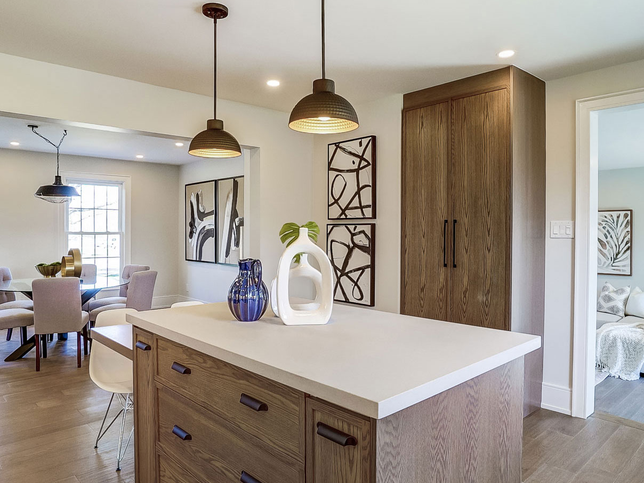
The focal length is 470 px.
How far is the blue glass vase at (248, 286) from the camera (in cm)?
194.6
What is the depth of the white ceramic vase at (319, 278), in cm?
185.3
